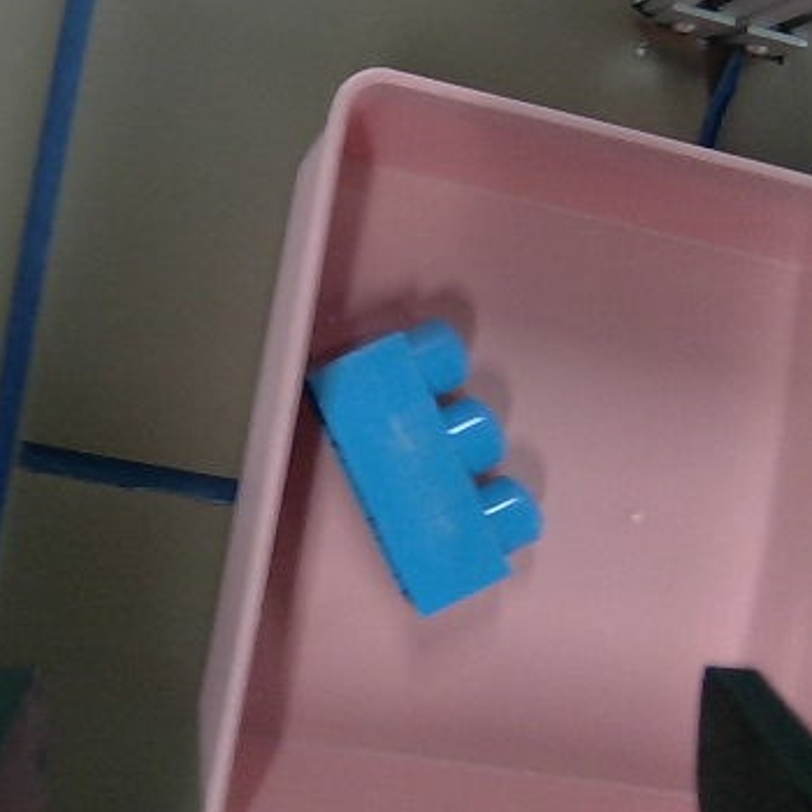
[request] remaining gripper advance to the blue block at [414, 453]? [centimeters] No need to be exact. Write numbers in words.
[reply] twenty-two centimetres
